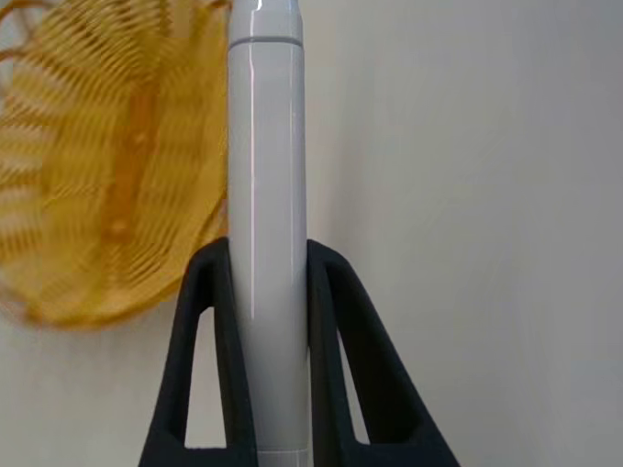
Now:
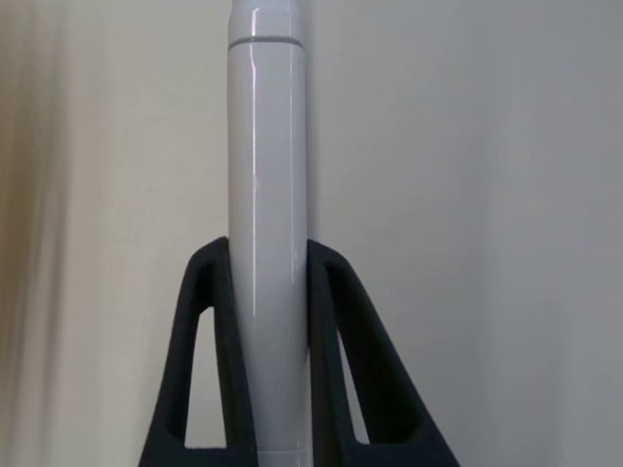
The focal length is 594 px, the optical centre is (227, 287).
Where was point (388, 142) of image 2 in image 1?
[476, 151]
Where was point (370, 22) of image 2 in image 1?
[468, 84]
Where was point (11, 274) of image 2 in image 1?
hidden
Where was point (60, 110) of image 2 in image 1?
hidden
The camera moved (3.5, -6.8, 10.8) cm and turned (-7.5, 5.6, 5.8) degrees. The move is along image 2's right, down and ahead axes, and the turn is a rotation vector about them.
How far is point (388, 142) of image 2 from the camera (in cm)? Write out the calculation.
Same point in image 1: (476, 151)
Lens distortion: small
Corrected for the turn = (476, 151) rotated by (7.5, -5.6, -5.8) degrees = (400, 50)
Disparity in y = 50 - 142 = -92 px
Pixels from centre = 50 - 287 = -237 px
Depth = (focal length * move down - pixels from centre * move ahead) / disparity = (594 * (-6.8) - (-237) * 10.8) / (-92) = (-4039.2 - (-2559.6)) / (-92) = -1479.6 / (-92) = 16.1 cm
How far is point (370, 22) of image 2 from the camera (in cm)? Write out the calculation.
Same point in image 1: (468, 84)
Lens distortion: small
Corrected for the turn = (468, 84) rotated by (7.5, -5.6, -5.8) degrees = (389, -20)
Disparity in y = -20 - 22 = -42 px
Pixels from centre = -20 - 287 = -307 px
Depth = (focal length * move down - pixels from centre * move ahead) / disparity = (594 * (-6.8) - (-307) * 10.8) / (-42) = (-4039.2 - (-3315.6)) / (-42) = -723.6 / (-42) = 17.2 cm
